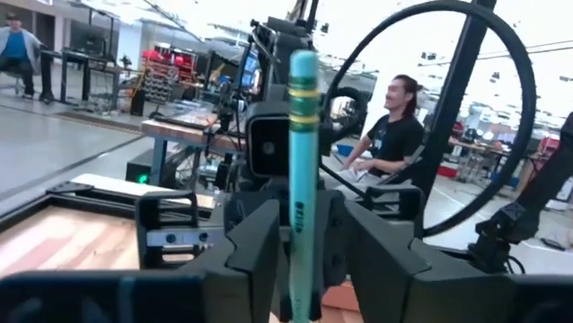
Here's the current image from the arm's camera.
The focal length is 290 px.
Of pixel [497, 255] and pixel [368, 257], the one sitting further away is pixel [497, 255].
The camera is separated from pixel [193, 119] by 1.79 m.
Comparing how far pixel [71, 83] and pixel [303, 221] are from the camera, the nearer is pixel [303, 221].
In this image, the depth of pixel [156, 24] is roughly 4.49 m.
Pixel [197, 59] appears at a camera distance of 4.60 m.
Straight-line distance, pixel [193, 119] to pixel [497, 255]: 1.62 m.
